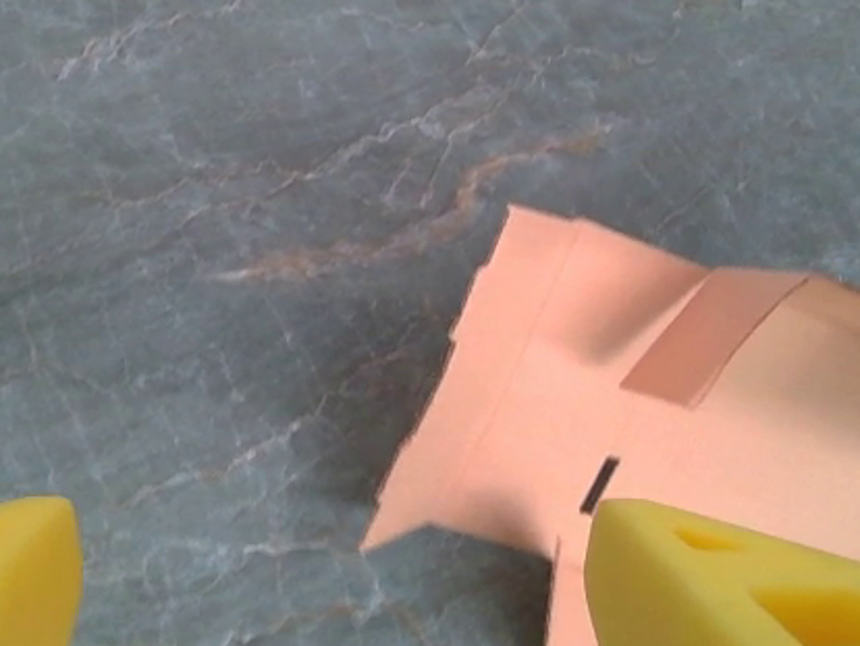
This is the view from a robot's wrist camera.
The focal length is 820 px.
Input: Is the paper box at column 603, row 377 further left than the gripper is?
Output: No
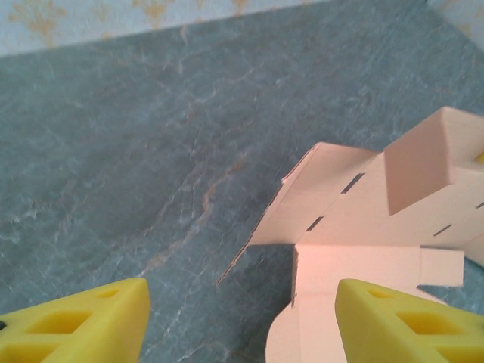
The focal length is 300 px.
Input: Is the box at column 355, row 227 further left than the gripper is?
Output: No
